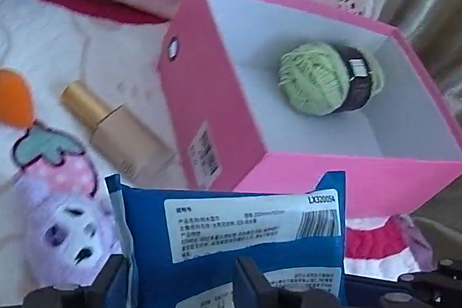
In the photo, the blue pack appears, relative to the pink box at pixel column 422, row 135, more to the left.
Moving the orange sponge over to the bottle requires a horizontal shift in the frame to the right.
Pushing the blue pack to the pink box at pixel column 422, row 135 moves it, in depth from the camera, farther
